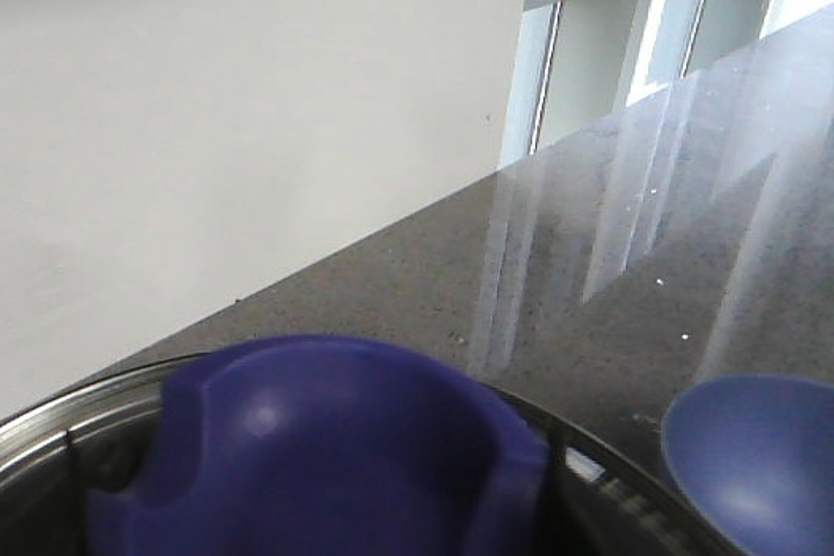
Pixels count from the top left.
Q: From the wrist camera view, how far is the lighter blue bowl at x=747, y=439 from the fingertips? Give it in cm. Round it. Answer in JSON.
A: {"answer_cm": 36}
